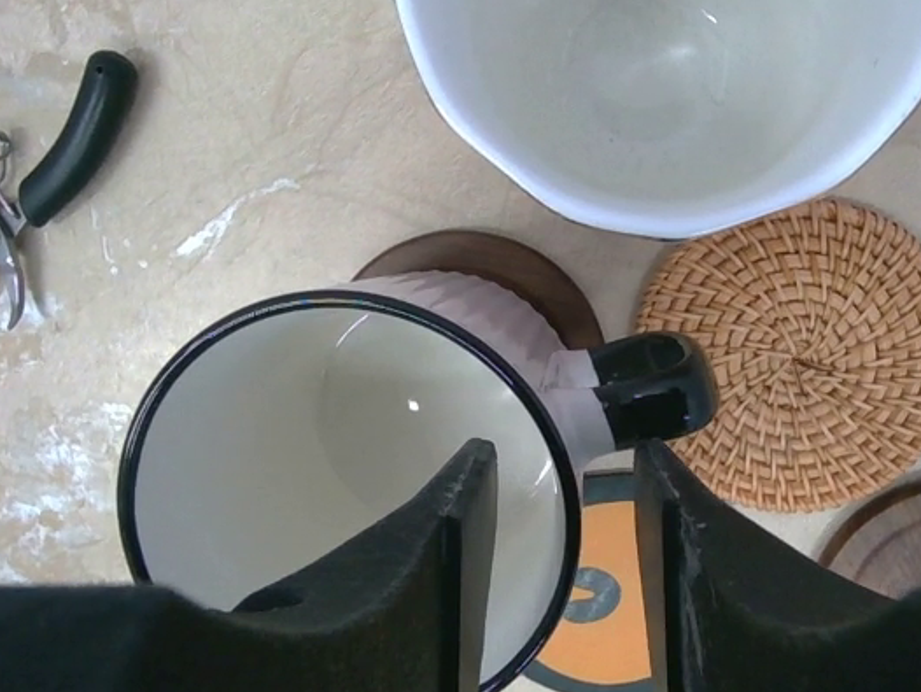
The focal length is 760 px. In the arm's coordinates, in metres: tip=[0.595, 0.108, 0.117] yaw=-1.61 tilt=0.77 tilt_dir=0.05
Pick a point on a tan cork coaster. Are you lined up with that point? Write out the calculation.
Tan cork coaster: pixel (808, 295)
Going straight down, the gripper lands at: (564, 451)
Offset right in the picture ≈ 0.064 m
Offset up in the picture ≈ 0.028 m
Picture right, in the arm's axes = (cos(yaw), sin(yaw)) = (cos(-1.61), sin(-1.61)) = (-0.039, -0.999)
Picture up, in the arm's axes = (-sin(yaw), cos(yaw)) = (0.999, -0.039)
Move = offset right × picture right + offset up × picture up = 0.064 × (-0.039, -0.999) + 0.028 × (0.999, -0.039) = (0.025, -0.065) m
New position = tip + move = (0.595, 0.108) + (0.025, -0.065) = (0.620, 0.043) m
Length of the move = √(0.025² + (-0.065)²) = 0.070 m
Lined up (within 0.02 m)? 0.070 ≥ 0.02, so no
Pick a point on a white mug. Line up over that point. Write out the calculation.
White mug: pixel (680, 79)
Going straight down, the gripper lands at: (564, 451)
Offset right in the picture ≈ 0.025 m
Offset up in the picture ≈ 0.088 m
Picture right, in the arm's axes = (cos(yaw), sin(yaw)) = (cos(-1.61), sin(-1.61)) = (-0.039, -0.999)
Picture up, in the arm's axes = (-sin(yaw), cos(yaw)) = (0.999, -0.039)
Move = offset right × picture right + offset up × picture up = 0.025 × (-0.039, -0.999) + 0.088 × (0.999, -0.039) = (0.087, -0.028) m
New position = tip + move = (0.595, 0.108) + (0.087, -0.028) = (0.682, 0.080) m
Length of the move = √(0.087² + (-0.028)²) = 0.091 m
Lined up already (within 0.02 m)? 0.091 ≥ 0.02, so no
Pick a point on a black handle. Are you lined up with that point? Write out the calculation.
Black handle: pixel (76, 155)
Going straight down, the gripper lands at: (564, 451)
Offset right in the picture ≈ -0.154 m
Offset up in the picture ≈ 0.071 m
Picture right, in the arm's axes = (cos(yaw), sin(yaw)) = (cos(-1.61), sin(-1.61)) = (-0.039, -0.999)
Picture up, in the arm's axes = (-sin(yaw), cos(yaw)) = (0.999, -0.039)
Move = offset right × picture right + offset up × picture up = -0.154 × (-0.039, -0.999) + 0.071 × (0.999, -0.039) = (0.077, 0.151) m
New position = tip + move = (0.595, 0.108) + (0.077, 0.151) = (0.672, 0.259) m
Length of the move = √(0.077² + 0.151²) = 0.169 m
Lined up (within 0.02 m)? 0.169 ≥ 0.02, so no
